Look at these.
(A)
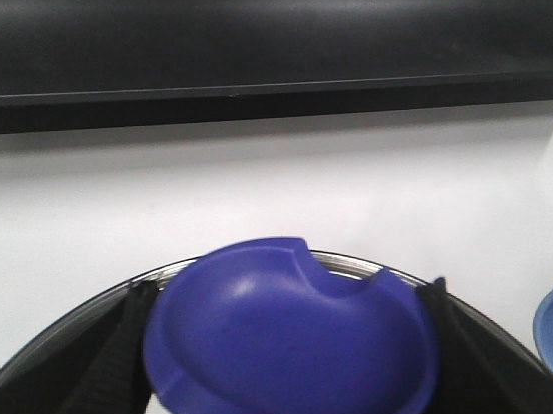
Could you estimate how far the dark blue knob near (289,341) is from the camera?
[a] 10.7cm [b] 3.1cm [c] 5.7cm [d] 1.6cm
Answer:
[a] 10.7cm
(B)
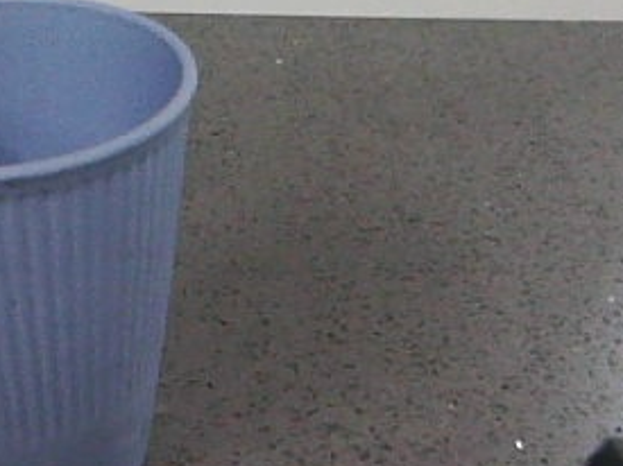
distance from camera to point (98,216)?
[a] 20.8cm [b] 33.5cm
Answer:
[a] 20.8cm
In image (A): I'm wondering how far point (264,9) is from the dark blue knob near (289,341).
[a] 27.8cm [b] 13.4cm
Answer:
[a] 27.8cm
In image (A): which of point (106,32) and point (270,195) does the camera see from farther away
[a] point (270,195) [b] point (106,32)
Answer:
[a] point (270,195)
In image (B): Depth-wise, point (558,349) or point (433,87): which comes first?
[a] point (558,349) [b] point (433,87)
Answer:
[a] point (558,349)
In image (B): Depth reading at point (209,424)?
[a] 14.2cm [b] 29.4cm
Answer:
[b] 29.4cm
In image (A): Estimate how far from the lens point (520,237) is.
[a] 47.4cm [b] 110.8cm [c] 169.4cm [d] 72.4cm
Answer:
[a] 47.4cm
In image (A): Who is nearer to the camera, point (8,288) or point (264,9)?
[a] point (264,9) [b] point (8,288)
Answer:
[a] point (264,9)
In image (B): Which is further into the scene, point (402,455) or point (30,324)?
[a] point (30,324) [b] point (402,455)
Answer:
[b] point (402,455)
